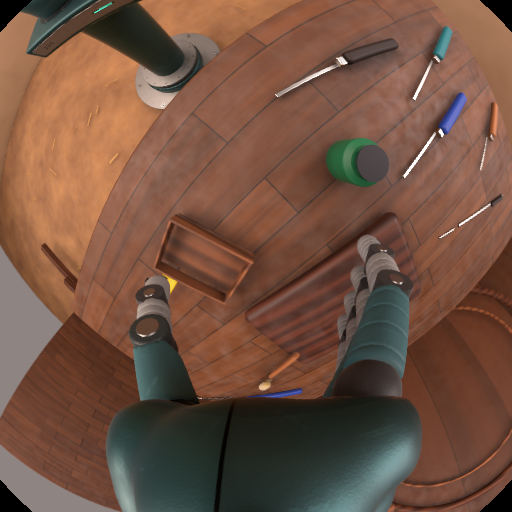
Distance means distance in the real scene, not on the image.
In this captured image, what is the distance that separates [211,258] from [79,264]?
5.353 ft

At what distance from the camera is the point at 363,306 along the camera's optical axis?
96mm

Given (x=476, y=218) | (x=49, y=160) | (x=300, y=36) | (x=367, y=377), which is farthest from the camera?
(x=49, y=160)

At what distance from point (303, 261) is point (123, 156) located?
45.57 inches

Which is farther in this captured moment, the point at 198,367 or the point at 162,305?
the point at 198,367

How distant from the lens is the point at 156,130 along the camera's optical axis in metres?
0.27

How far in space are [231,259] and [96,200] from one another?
124.6cm

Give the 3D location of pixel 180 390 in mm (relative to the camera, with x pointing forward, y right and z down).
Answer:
(63, -29, 52)

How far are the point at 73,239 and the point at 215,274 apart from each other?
155.5cm

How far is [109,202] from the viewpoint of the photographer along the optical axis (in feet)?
1.05

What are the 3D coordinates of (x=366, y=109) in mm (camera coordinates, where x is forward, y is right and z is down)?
(241, 181, -240)

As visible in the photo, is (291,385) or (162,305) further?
(291,385)

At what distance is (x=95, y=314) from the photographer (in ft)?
1.53

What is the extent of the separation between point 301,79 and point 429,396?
1291 millimetres

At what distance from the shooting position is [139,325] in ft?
0.29

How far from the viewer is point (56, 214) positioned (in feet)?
3.44

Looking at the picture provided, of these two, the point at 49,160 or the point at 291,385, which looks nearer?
the point at 291,385

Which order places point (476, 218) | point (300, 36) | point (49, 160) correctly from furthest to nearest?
1. point (49, 160)
2. point (476, 218)
3. point (300, 36)

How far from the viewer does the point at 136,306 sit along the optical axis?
43.7 cm

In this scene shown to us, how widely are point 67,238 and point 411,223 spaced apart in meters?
1.99

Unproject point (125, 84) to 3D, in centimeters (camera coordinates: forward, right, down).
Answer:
(70.1, -74.3, -97.7)

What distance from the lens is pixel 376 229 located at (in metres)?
0.31

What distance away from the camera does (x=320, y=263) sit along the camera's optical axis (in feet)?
1.15
